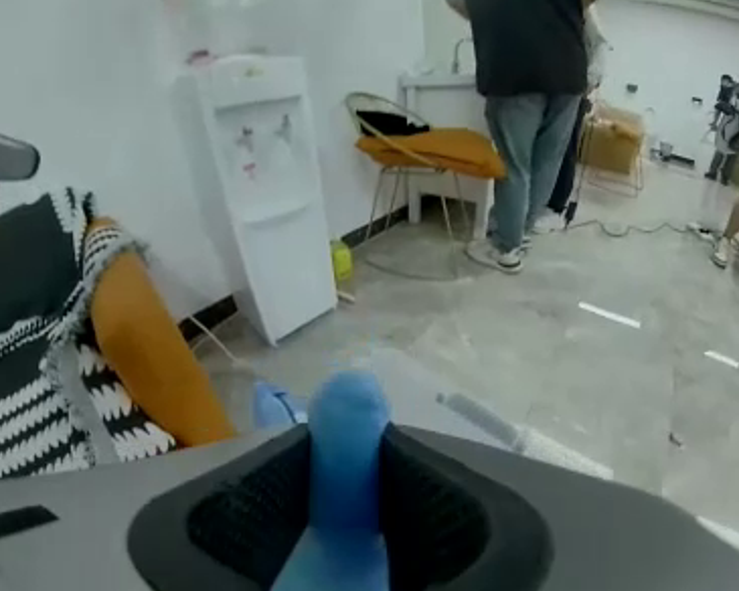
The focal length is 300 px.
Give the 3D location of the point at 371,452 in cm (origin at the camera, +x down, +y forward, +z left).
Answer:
(5.5, 10.2, -0.1)

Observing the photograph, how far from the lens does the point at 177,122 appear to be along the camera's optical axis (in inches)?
28.93

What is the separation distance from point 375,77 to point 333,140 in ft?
1.364

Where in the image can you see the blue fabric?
(335, 561)

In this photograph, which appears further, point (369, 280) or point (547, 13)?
point (369, 280)

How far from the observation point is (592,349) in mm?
974

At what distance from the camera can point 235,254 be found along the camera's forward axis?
85.1cm

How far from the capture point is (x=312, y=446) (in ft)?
0.333

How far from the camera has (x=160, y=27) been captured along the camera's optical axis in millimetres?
581

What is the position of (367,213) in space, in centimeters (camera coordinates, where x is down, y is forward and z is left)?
(-43.5, 158.8, 0.8)

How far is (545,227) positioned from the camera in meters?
1.703

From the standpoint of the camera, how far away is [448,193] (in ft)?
5.336

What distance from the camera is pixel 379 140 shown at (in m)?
1.046

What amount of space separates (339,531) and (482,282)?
1339 millimetres

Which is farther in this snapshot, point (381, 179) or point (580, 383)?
point (381, 179)

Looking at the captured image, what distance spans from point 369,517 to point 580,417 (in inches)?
37.41

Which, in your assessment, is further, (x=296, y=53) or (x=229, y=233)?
(x=296, y=53)

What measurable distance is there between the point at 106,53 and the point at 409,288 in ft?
4.384
